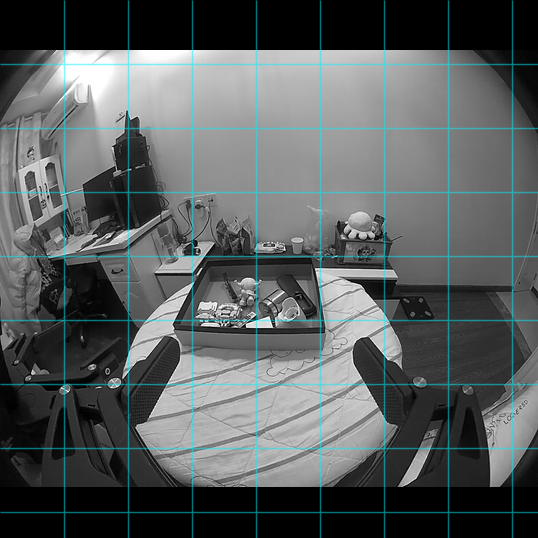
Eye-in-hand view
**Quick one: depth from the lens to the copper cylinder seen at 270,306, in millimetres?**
403 mm

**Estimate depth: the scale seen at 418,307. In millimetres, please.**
1279 mm

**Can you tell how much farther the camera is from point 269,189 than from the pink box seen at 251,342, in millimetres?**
827 mm

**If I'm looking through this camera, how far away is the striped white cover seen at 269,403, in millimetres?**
283 mm

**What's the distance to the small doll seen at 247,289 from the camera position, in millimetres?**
477 mm

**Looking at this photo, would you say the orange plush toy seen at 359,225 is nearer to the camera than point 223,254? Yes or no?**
yes

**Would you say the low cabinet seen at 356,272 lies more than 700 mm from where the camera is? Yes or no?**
yes

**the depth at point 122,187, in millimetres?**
925 mm

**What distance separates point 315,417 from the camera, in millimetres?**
250 mm

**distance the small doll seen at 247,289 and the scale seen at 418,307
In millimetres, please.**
1485 mm

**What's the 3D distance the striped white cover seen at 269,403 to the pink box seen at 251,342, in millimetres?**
115 mm

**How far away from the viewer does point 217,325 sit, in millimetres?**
405 mm

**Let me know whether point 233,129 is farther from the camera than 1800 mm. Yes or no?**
no

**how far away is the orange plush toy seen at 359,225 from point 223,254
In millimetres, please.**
871 mm

